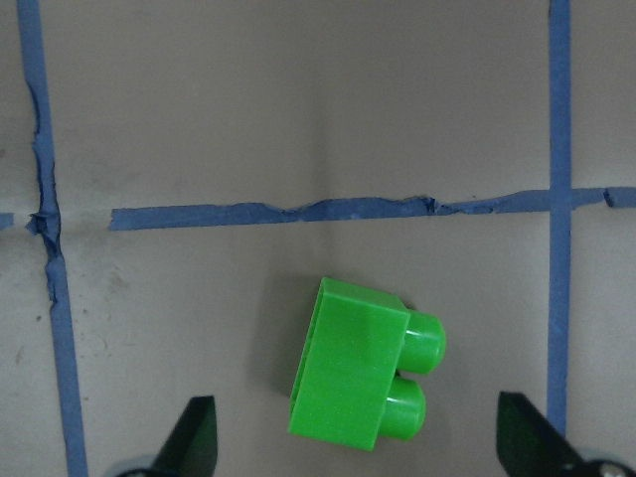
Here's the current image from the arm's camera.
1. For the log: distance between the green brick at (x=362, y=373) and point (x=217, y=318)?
3.0 inches.
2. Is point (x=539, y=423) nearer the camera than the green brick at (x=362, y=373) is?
Yep.
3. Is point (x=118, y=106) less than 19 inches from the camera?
Yep.
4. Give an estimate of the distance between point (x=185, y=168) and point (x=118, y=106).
1.6 inches.
